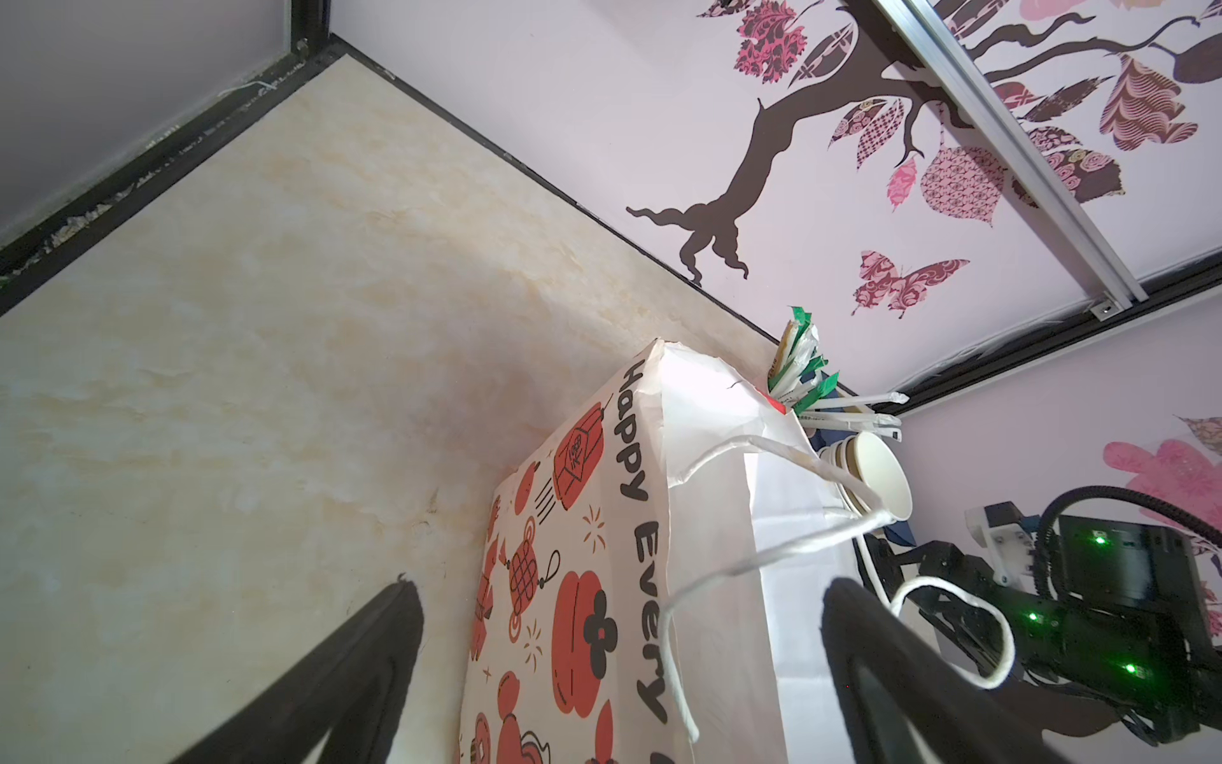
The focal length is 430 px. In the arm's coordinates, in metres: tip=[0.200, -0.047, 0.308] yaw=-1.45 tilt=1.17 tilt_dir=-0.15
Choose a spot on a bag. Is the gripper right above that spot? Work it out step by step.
Bag: at (581, 594)
Spot straight below the gripper: (391, 665)
Error right in the image ≈ 0.051 m
Error up in the image ≈ 0.021 m
Image right, in the arm's axes = (cos(yaw), sin(yaw)) = (cos(-1.45), sin(-1.45)) = (0.121, -0.993)
Image up, in the arm's axes = (-sin(yaw), cos(yaw)) = (0.993, 0.121)
Move = error right × image right + error up × image up = 0.051 × (0.121, -0.993) + 0.021 × (0.993, 0.121) = (0.027, -0.048) m
New position = tip + move = (0.200, -0.047) + (0.027, -0.048) = (0.227, -0.095) m
Length of the move = √(0.027² + (-0.048)²) = 0.055 m
Lined up (within 0.02 m)? 0.055 ≥ 0.02, so no
